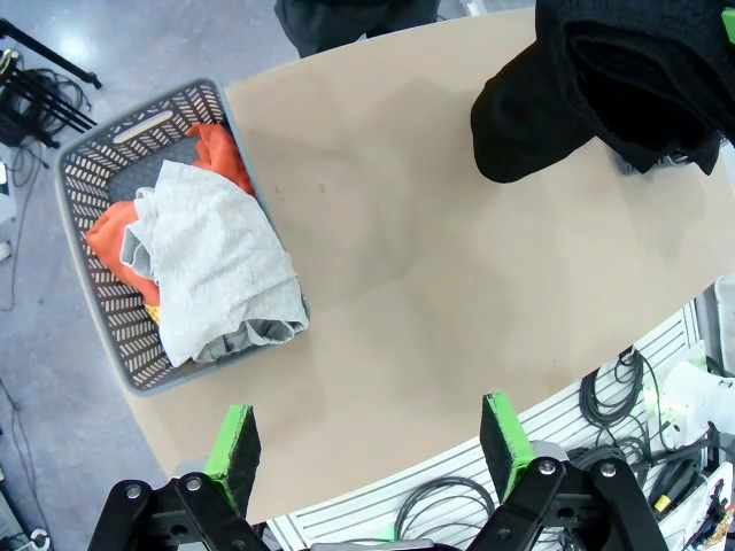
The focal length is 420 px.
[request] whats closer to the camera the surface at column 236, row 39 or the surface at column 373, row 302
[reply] the surface at column 373, row 302
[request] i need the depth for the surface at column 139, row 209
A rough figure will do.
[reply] 35 cm
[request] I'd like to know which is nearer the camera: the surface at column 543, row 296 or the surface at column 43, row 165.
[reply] the surface at column 543, row 296
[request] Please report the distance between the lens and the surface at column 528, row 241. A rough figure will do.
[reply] 57 cm
